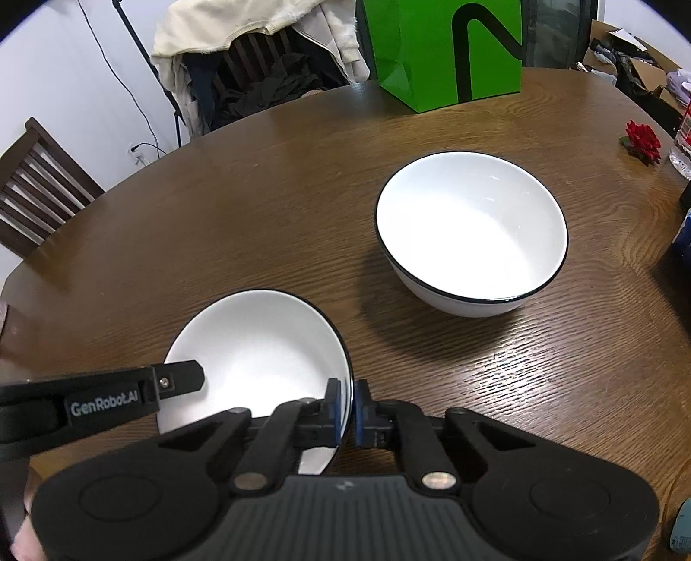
Pick the nearer of the surface at (x=284, y=377) and the surface at (x=415, y=78). Answer: surface at (x=284, y=377)
The surface at (x=201, y=440) closer than 5in to the lens? Write 1 for yes and 0 for no. Answer: 1
Can you tell how far the surface at (x=613, y=310) is from the camera in inches? Just the number. Answer: 7.1
Give me the range from the camera to the surface at (x=547, y=109). Use inches. Just the number. Answer: 11.4
Need depth of the surface at (x=518, y=259) from the camera. Use inches. Just the number. Answer: 7.4
Can you tell how far the surface at (x=496, y=410) is from the camera in inches? Just the number. Answer: 6.9
Work out how far the surface at (x=201, y=440) is from the surface at (x=613, y=310). Use inches. Just the number. Answer: 10.3
